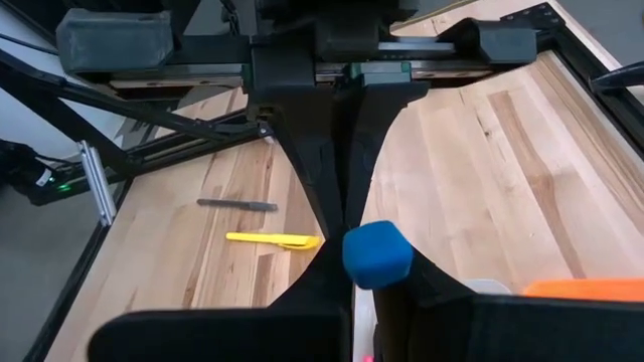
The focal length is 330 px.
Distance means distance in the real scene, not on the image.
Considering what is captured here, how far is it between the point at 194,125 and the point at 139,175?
18.7 centimetres

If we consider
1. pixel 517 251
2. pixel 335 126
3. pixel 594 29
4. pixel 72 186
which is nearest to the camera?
pixel 335 126

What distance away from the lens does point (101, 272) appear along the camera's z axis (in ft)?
1.59

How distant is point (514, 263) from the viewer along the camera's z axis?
0.28 metres

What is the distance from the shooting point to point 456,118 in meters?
0.40

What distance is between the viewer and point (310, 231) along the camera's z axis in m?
0.38

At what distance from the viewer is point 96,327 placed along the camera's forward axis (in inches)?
16.55

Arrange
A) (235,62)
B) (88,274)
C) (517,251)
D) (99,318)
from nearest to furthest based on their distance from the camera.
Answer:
(235,62), (517,251), (99,318), (88,274)

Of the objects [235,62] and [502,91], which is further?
[502,91]

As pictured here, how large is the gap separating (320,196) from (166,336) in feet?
0.31

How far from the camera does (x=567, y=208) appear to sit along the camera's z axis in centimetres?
28.8

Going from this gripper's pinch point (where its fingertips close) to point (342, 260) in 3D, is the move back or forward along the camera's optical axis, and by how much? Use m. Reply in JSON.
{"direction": "back", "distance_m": 0.034}

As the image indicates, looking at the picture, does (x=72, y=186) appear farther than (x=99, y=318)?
Yes

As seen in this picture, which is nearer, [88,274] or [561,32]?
[561,32]

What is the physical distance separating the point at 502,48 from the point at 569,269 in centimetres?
21.8

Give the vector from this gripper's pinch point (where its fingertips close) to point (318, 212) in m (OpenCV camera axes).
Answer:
(-0.015, -0.005, 0.023)

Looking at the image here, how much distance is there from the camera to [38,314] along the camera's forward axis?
1.589ft

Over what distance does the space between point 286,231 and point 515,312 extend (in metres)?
0.37

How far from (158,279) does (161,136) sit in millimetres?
319

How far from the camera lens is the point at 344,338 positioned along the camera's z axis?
36 millimetres

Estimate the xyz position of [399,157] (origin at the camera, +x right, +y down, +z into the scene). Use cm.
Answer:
(8.7, -2.8, 39.7)

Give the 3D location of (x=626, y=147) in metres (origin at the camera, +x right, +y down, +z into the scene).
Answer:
(0.277, -0.031, 0.299)

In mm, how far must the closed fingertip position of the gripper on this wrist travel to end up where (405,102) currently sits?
56

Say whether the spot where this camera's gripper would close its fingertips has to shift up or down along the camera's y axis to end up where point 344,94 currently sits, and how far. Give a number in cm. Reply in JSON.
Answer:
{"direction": "up", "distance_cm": 5.3}

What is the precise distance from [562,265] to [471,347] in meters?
0.29

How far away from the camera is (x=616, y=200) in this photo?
10.88 inches

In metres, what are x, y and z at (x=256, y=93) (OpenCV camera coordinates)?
(-0.025, -0.030, 0.111)
